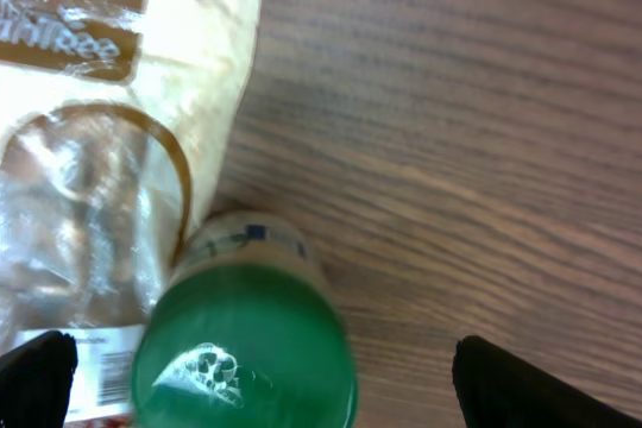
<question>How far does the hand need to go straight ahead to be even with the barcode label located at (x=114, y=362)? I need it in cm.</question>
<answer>5.3 centimetres</answer>
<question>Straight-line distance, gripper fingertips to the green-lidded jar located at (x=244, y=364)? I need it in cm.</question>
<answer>0.7 centimetres</answer>
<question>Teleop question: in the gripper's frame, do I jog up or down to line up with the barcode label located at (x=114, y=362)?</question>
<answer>down</answer>
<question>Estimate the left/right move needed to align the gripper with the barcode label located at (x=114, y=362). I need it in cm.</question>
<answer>left 6.8 centimetres</answer>
